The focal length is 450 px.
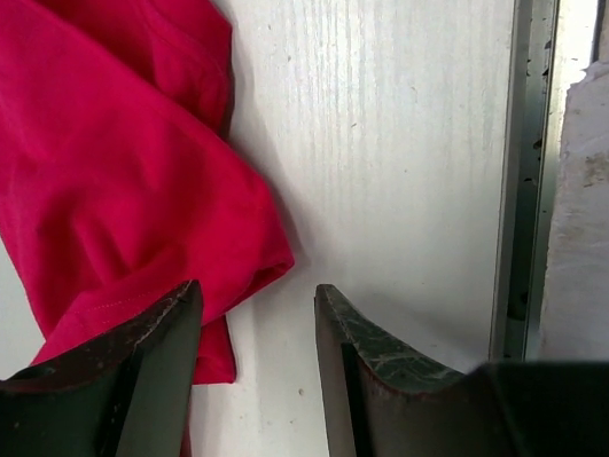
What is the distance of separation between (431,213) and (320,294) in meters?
0.041

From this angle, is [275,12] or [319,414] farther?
[319,414]

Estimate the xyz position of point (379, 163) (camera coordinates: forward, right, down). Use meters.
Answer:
(0.144, 0.023, -0.020)

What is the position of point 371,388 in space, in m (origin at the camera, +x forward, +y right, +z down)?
(0.068, 0.010, 0.024)

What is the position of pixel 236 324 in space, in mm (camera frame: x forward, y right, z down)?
(196, -30, 42)

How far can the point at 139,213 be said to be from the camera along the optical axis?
0.171m

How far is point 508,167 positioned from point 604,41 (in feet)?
0.110

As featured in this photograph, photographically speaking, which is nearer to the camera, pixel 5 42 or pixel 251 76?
pixel 251 76

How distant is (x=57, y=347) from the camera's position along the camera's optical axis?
18.6 centimetres

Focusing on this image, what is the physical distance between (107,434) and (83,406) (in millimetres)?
12

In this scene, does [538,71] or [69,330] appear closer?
[538,71]

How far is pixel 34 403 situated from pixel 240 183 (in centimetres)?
12.3

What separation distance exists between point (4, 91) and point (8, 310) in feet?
0.766

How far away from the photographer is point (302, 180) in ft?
0.532

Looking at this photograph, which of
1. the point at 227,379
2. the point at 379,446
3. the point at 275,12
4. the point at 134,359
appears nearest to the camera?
the point at 379,446

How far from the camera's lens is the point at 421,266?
5.59 inches

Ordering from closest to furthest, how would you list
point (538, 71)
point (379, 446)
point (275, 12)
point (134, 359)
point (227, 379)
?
point (379, 446)
point (134, 359)
point (538, 71)
point (275, 12)
point (227, 379)

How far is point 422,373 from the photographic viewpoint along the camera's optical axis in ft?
0.248

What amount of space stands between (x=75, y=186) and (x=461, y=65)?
0.476ft

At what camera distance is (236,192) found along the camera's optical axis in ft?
0.546

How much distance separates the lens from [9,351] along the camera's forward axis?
0.373 m

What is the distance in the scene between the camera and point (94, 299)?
18.0 cm

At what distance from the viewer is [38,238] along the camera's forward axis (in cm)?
18.1
